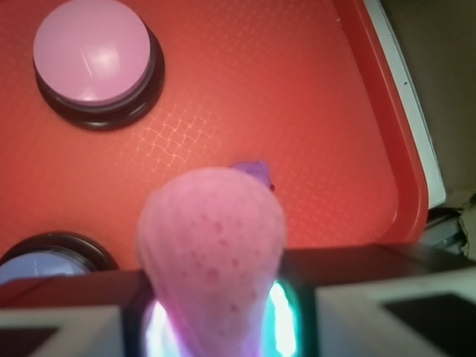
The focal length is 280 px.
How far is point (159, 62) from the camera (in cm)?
18.6
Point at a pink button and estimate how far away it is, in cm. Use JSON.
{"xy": [91, 44], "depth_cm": 16.3}
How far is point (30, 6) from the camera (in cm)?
18.9
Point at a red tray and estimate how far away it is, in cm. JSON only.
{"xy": [279, 79], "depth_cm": 22.0}
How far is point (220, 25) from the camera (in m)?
0.213
